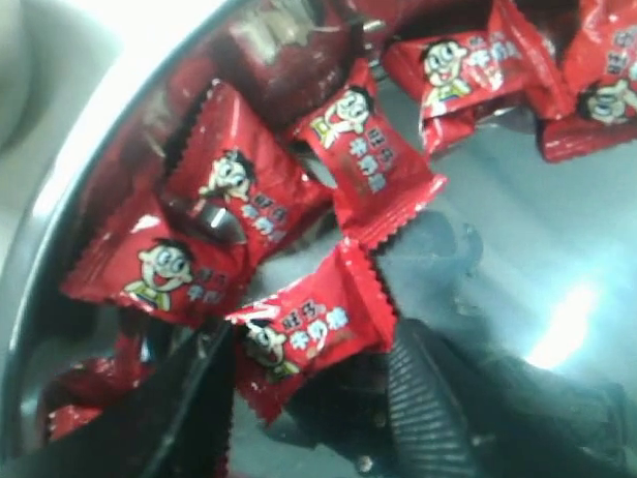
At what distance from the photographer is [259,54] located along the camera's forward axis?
0.110 metres

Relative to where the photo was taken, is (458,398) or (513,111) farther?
(513,111)

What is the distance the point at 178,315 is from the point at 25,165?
0.074 metres

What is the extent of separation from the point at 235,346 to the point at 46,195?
50mm

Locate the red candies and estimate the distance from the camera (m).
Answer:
[307, 333], 0.118 m

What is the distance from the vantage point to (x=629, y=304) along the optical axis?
0.390 ft

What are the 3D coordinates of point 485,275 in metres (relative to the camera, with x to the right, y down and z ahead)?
(0.040, 0.009, 0.124)

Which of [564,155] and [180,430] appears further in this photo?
[564,155]

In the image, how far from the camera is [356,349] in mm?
118

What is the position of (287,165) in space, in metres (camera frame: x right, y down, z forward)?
(-0.007, -0.017, 0.117)

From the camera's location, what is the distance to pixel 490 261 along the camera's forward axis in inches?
4.87

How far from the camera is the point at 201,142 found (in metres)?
0.113

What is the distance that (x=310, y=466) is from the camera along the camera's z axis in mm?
133

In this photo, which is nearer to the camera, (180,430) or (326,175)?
(180,430)

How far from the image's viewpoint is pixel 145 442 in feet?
0.226

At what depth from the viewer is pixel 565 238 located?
0.121 m

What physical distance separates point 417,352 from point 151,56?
7.8 cm

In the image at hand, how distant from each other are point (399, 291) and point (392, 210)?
0.021 metres
